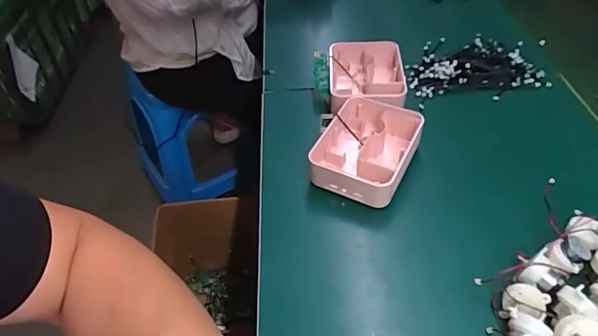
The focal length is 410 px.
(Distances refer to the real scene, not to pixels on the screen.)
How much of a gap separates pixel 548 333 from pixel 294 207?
0.281 m

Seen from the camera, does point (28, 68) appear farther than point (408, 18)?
Yes

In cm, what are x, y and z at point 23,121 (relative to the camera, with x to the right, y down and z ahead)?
(-94.5, -15.9, 141.9)

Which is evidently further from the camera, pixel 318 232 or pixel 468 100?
pixel 468 100

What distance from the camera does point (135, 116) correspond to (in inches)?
48.55

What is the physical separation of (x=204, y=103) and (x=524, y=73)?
2.328 feet

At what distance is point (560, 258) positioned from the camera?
0.378 m

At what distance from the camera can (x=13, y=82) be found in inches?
51.98

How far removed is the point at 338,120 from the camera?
0.503 metres

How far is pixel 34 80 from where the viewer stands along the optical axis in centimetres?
135.1

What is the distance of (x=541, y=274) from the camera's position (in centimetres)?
36.4

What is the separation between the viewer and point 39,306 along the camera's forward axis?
0.299 meters

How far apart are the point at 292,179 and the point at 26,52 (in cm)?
131.4

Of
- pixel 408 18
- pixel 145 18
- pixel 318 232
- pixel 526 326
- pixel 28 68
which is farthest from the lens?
pixel 28 68

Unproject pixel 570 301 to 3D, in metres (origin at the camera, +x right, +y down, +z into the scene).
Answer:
(0.228, 0.112, 0.348)

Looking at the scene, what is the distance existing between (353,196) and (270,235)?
0.106 m

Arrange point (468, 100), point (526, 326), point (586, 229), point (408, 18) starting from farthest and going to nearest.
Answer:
point (408, 18)
point (468, 100)
point (586, 229)
point (526, 326)

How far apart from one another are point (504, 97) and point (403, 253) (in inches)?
11.63

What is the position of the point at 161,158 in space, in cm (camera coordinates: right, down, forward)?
(-39.4, -2.8, 118.4)

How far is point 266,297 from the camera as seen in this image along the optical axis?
0.423 metres

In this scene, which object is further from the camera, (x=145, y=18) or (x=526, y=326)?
(x=145, y=18)

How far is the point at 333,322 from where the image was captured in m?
0.379

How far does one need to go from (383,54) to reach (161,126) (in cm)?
69.6
